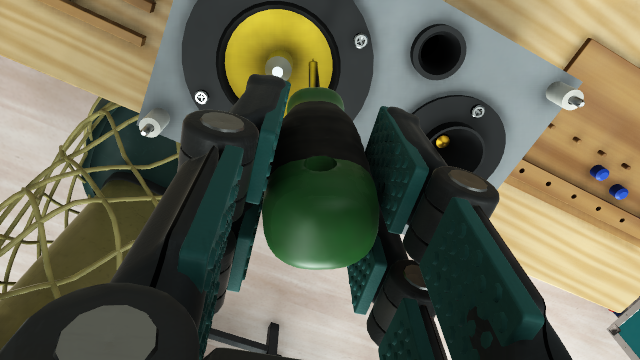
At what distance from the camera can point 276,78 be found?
124mm

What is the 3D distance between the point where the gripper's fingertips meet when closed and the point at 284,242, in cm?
2.9

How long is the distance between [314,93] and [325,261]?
0.09 metres

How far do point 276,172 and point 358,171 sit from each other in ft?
0.07

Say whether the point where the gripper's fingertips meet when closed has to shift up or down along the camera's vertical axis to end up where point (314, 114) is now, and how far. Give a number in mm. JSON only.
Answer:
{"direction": "up", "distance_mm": 24}

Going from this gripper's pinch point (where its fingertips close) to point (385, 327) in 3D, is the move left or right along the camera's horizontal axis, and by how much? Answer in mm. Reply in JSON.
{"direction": "right", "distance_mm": 18}

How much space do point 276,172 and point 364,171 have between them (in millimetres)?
24

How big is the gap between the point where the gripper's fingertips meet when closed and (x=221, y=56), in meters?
0.21

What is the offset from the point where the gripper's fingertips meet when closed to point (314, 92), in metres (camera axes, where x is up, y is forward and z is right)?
(0.039, 0.047, -0.002)

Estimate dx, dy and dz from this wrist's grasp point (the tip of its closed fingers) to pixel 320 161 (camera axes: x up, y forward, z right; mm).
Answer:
(6, -17, 1)

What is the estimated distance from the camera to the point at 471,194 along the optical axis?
0.09 m

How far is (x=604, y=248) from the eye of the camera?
0.57 m

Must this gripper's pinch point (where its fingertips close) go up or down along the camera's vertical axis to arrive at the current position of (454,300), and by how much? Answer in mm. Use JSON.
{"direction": "down", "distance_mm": 22}

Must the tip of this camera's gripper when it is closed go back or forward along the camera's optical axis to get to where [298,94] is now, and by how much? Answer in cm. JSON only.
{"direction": "forward", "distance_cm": 4.8}

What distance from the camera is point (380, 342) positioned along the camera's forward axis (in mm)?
110

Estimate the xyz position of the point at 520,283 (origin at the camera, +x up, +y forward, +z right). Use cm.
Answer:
(-1.6, 6.4, 3.2)

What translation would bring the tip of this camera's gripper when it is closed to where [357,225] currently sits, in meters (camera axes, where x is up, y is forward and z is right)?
(-0.010, -0.026, 0.010)

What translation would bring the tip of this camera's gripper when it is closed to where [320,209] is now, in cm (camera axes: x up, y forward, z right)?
(-0.6, -3.0, 0.1)

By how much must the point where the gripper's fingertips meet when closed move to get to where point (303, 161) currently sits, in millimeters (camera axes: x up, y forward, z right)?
(6, -20, -4)

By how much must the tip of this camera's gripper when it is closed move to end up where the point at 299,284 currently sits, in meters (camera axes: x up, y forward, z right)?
(-0.430, 1.544, -0.084)
